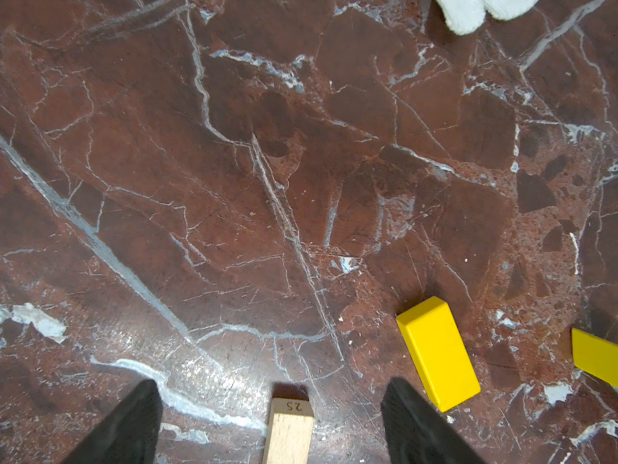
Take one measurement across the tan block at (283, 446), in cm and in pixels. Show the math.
Physical span ≈ 2.6 cm
Edges: (266, 444), (308, 450)
Span in pixels = √((308 - 266)² + (450 - 444)²) = 42 px
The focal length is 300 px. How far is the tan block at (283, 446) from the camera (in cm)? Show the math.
Distance = focal length · physical span / span in pixels = 300 · 2.6 / 42 = 18.6 cm
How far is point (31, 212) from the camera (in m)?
0.169
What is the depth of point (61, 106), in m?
0.165
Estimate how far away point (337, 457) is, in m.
0.197
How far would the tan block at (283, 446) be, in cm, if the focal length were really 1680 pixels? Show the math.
Distance = focal length · physical span / span in pixels = 1680 · 2.6 / 42 = 104.0 cm
